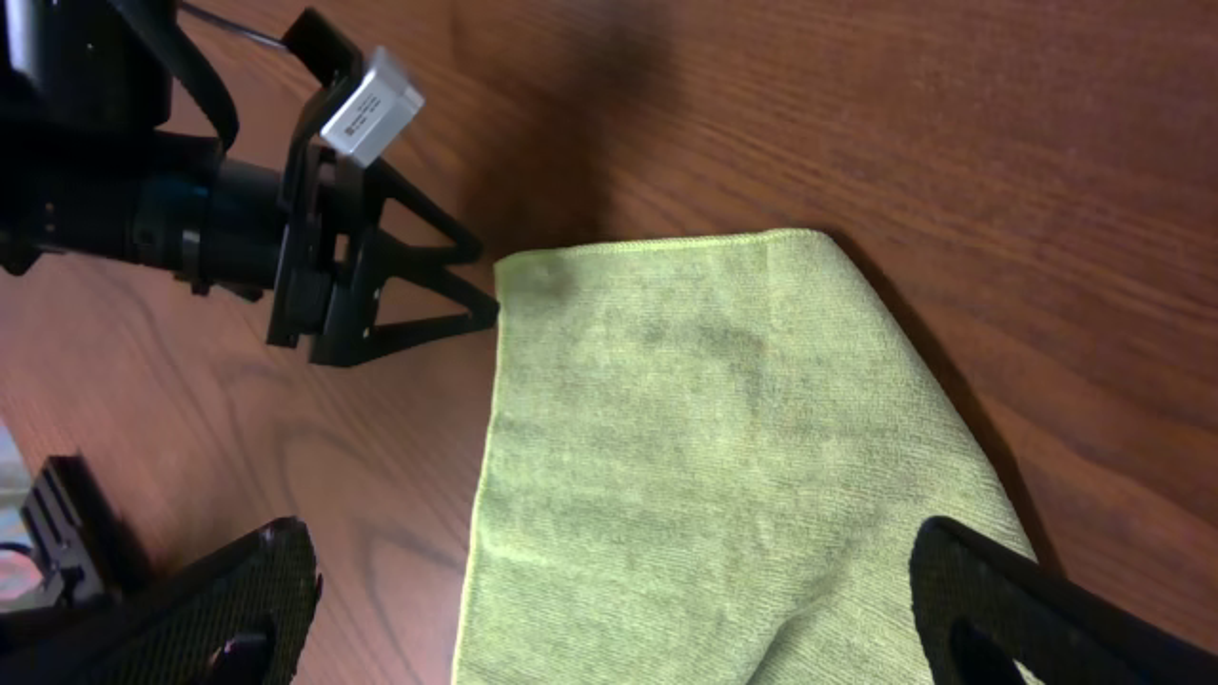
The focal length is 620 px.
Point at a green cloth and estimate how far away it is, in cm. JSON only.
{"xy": [733, 448], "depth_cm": 28.5}
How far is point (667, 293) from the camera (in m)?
0.32
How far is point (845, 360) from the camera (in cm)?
27.0
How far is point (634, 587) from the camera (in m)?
0.29
